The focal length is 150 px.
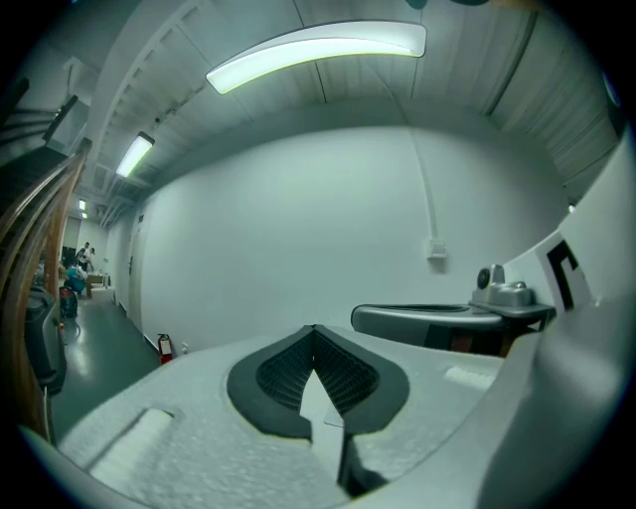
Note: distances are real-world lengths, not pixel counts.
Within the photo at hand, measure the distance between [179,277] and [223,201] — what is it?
0.823 meters

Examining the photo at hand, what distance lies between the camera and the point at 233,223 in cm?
97.9

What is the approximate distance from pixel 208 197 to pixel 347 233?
4.000 ft

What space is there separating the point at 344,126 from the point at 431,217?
84.7cm

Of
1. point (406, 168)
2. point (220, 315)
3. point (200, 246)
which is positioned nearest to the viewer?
point (406, 168)

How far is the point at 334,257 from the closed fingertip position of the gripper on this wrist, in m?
0.672

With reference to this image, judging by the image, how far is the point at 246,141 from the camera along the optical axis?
42.88 inches

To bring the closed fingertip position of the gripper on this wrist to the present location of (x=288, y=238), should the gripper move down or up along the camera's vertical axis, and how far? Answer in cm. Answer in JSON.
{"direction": "up", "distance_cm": 13.6}

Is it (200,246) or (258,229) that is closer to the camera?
(258,229)

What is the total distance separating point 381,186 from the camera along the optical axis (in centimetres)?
76.4

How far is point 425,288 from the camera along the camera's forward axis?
643mm

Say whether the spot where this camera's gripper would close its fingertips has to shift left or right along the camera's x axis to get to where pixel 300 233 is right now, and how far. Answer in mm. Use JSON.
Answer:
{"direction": "left", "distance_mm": 101}

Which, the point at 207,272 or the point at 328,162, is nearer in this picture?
the point at 328,162

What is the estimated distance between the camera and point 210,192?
3.627ft

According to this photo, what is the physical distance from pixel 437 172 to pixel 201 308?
6.209ft

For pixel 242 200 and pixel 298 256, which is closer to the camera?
pixel 298 256

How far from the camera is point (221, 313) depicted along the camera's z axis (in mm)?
910

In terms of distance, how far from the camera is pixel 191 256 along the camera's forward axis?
106.2 cm

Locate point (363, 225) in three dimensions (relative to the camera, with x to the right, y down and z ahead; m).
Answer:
(0.243, -0.143, 0.762)

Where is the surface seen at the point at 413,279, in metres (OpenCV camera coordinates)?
(0.481, 0.137, 0.664)

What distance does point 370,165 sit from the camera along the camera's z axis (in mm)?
795

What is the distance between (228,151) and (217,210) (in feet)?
2.051

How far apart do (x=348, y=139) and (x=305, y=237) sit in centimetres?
72.3

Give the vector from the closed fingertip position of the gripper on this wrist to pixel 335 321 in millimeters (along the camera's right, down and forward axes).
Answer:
(87, 305, 619)

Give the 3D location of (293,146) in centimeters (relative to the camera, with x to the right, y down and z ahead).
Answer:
(-16.9, -76.7, 94.8)

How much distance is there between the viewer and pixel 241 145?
109.8 centimetres

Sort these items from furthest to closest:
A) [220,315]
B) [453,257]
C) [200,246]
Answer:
[200,246] → [220,315] → [453,257]
